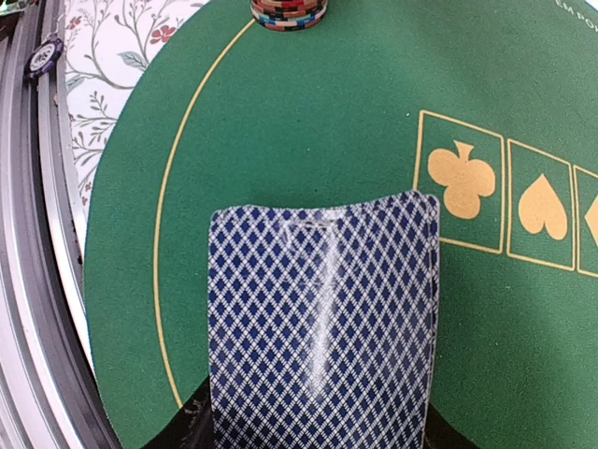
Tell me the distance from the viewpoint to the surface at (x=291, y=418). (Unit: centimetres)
The surface at (x=291, y=418) sits about 6.7 centimetres away.

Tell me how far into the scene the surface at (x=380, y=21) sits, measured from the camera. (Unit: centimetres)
It's about 14.0 centimetres away.

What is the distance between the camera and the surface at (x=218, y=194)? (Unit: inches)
Looks like 4.7 inches.

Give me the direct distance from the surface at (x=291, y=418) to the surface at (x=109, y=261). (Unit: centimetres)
I get 9.4 centimetres.

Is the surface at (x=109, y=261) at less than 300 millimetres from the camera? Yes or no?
yes

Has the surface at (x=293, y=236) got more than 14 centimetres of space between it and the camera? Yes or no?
no

